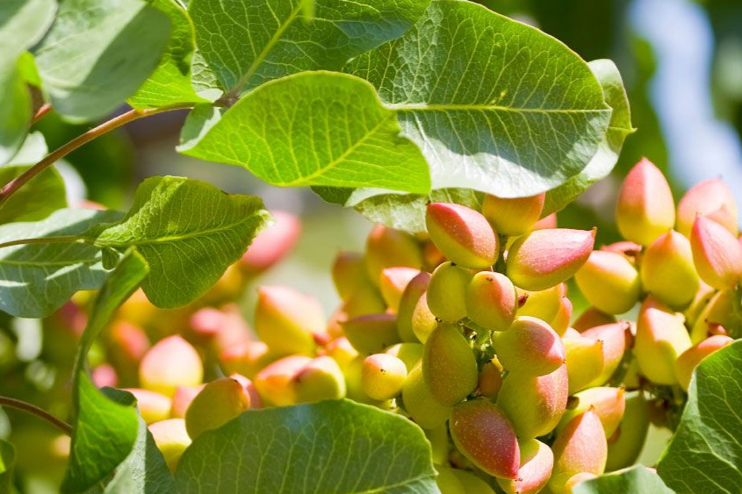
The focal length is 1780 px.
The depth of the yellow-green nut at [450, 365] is 41.4 cm.
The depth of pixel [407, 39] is 43.0 cm.
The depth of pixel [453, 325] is 41.8 cm.
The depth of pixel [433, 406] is 42.6 cm.
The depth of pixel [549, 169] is 42.0 cm.
